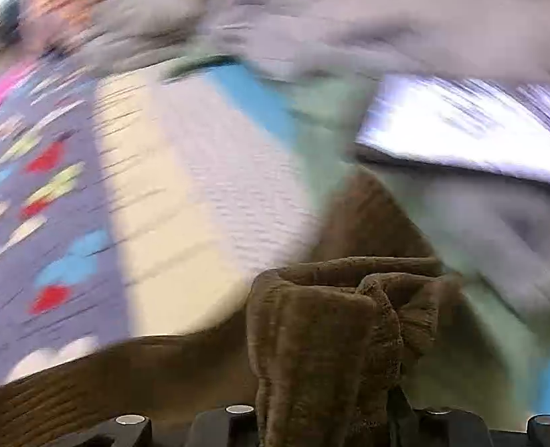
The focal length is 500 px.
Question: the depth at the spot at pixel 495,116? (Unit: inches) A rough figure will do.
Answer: 10 inches, roughly.

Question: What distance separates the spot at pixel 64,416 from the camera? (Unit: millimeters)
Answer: I'd estimate 244 millimeters.

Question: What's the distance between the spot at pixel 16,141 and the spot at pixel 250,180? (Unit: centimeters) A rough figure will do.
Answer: Straight line: 51 centimeters.

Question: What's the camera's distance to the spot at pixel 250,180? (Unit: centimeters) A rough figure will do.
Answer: Close to 45 centimeters.

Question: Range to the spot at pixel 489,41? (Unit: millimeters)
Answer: Looks like 316 millimeters.

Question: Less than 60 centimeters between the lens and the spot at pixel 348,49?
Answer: yes

